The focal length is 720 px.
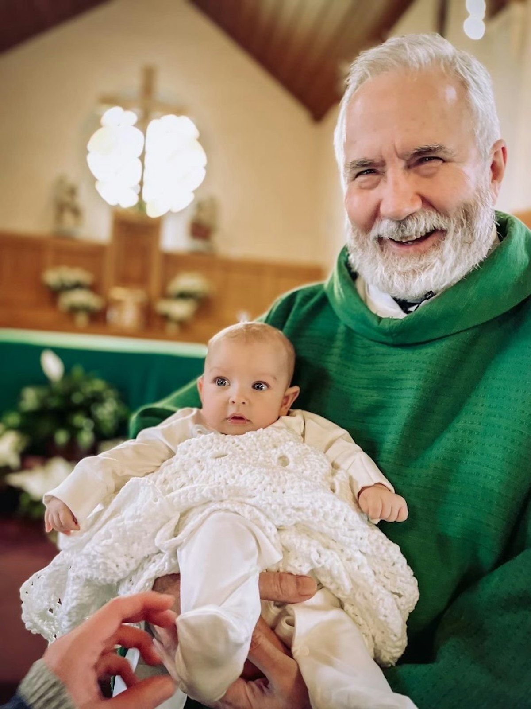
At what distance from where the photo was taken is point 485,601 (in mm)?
1291

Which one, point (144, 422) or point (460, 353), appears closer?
point (460, 353)

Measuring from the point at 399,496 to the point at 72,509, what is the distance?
627mm

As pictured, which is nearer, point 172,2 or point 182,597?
point 182,597

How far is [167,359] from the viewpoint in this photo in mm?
4312

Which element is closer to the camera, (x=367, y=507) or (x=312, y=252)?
(x=367, y=507)

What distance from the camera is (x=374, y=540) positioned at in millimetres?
1340

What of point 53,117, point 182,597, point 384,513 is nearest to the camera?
point 182,597

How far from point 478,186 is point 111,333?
20.7 feet

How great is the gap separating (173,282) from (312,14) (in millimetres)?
3063

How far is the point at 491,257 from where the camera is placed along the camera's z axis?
1531 mm

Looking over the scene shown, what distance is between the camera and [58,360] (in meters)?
4.30

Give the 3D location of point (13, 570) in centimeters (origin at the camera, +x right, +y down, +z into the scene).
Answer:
(-120, 102, 344)

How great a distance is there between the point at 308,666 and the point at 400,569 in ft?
0.85

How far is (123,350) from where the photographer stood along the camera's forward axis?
4.41 m

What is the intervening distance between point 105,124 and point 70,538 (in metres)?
7.69

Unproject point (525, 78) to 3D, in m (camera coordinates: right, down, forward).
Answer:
(1.52, -1.60, 4.22)

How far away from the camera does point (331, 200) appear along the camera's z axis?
8.10m

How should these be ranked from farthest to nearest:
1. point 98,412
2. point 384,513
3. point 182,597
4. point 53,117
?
point 53,117 > point 98,412 > point 384,513 > point 182,597

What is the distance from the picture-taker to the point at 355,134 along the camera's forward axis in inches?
61.8

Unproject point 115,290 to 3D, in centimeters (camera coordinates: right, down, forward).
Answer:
(-160, -69, 772)

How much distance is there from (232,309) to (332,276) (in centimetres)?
644

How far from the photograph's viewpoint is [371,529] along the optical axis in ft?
4.49
